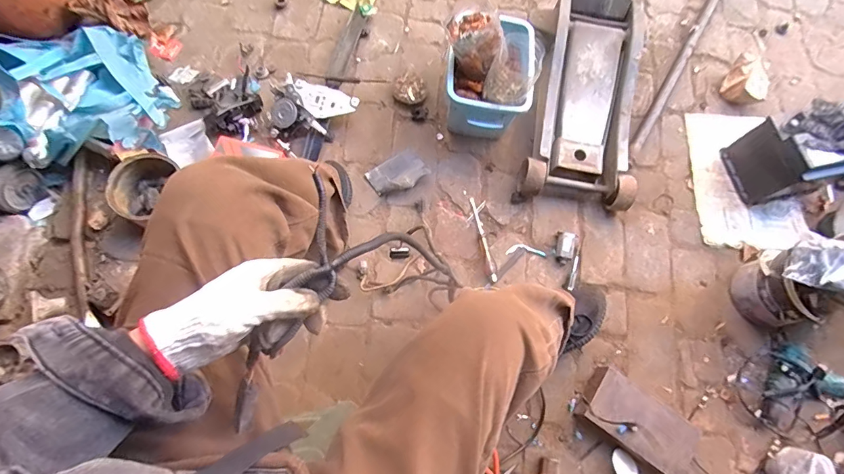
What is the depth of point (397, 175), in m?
0.98
